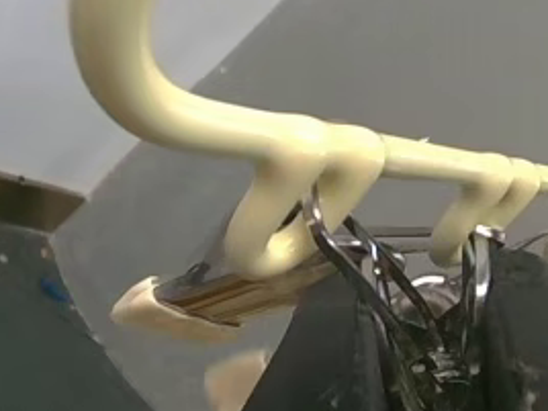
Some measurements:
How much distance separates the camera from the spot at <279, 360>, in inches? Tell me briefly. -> Around 3.1 inches.
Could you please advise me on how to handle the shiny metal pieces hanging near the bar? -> Grip one piece gently and move it slowly, as the metal parts are close together and could snag on each other.
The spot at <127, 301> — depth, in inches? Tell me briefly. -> Depth: 4.4 inches.
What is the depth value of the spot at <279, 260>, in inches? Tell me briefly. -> The camera is 3.6 inches from the spot at <279, 260>.
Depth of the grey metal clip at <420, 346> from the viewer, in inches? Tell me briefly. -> Around 3.6 inches.
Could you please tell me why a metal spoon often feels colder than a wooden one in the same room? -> Metal conducts heat away from your hand faster than wood does, so it feels colder even at the same temperature.
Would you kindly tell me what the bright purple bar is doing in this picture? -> The bar is actually pale cream rather than purple, and it runs across the view with metal pieces hanging near it.
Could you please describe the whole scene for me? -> A smooth, curved bar with hook-like loops runs across the view, with shiny metal pieces hanging near it. Dark shapes sit below the metal, and a brown piece with a pale, rounded end is behind the bar. The background is made up of plain grey surfaces.
